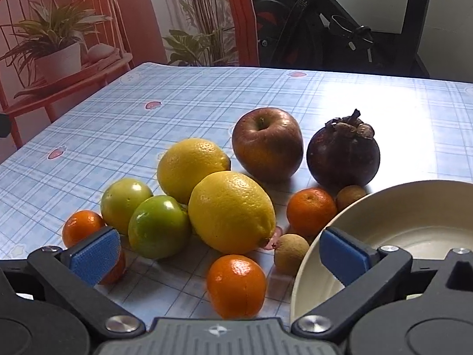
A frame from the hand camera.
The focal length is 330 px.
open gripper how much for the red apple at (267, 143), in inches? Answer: 2.3
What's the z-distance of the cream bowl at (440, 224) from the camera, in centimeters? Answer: 19.5
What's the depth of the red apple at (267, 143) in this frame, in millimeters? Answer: 258
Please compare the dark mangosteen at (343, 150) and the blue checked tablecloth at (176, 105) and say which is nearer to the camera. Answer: dark mangosteen
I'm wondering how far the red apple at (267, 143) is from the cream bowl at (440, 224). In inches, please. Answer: 5.9
